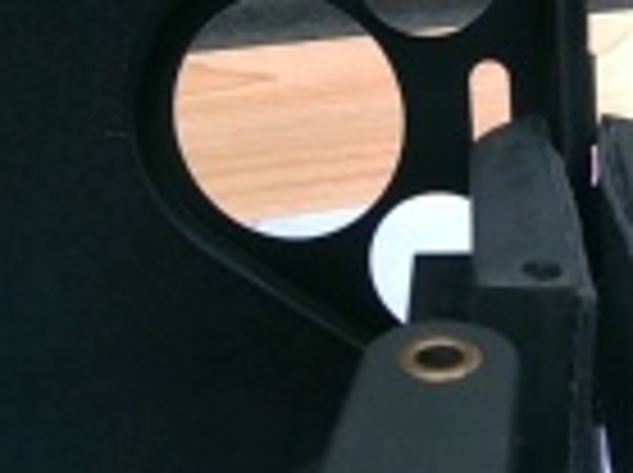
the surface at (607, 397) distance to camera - 9.2 centimetres
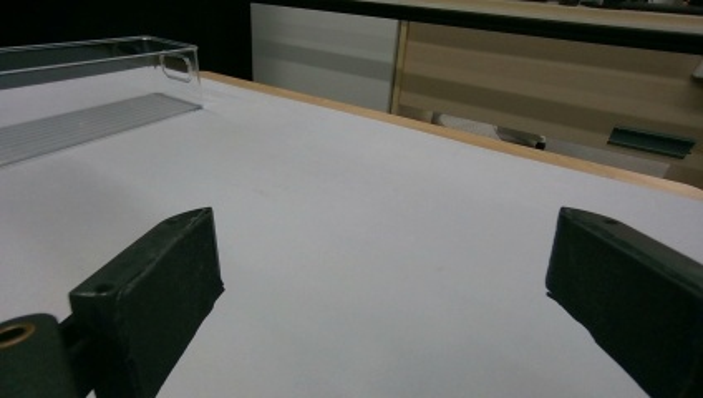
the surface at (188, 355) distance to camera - 16.8 centimetres
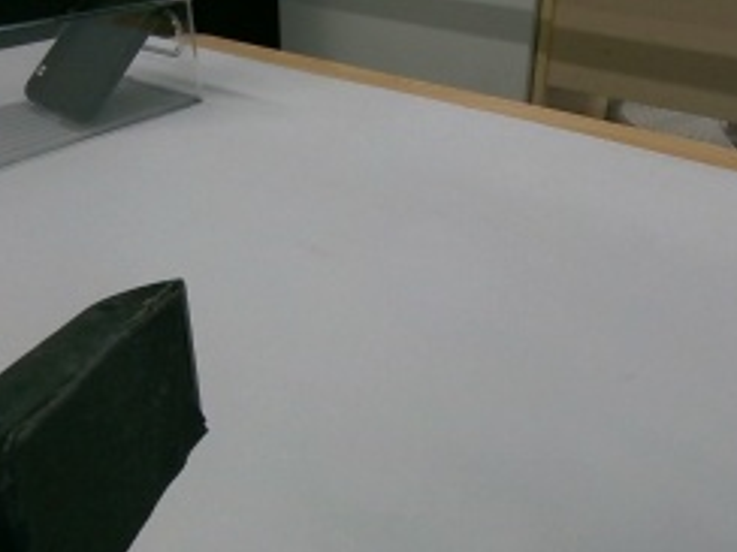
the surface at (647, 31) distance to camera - 132.4 centimetres
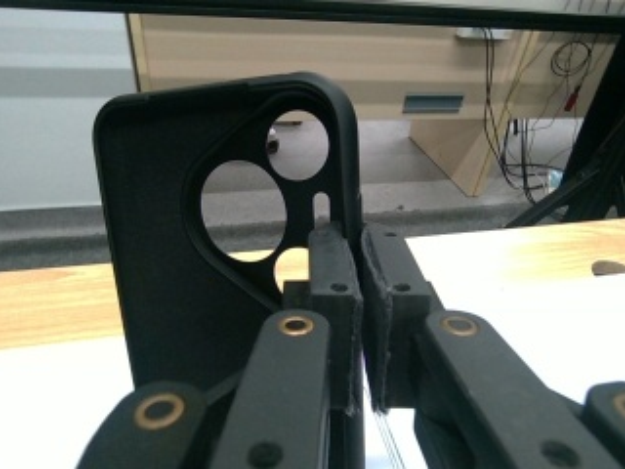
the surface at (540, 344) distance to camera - 28.8 centimetres
